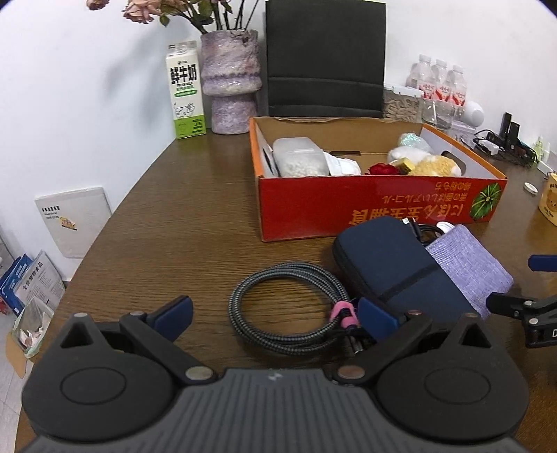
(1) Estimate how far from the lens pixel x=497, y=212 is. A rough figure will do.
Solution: 303 mm
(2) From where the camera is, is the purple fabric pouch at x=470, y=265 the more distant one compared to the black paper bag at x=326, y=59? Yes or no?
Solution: no
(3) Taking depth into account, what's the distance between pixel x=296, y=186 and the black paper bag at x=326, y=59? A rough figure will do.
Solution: 412 mm
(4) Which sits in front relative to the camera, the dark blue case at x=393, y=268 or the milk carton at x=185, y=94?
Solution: the dark blue case
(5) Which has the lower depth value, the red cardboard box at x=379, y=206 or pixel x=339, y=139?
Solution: the red cardboard box at x=379, y=206
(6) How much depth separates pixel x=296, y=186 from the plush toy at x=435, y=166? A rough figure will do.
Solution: 58 mm
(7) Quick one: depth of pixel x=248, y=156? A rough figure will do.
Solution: 444 mm
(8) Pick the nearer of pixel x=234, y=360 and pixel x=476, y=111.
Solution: pixel x=234, y=360
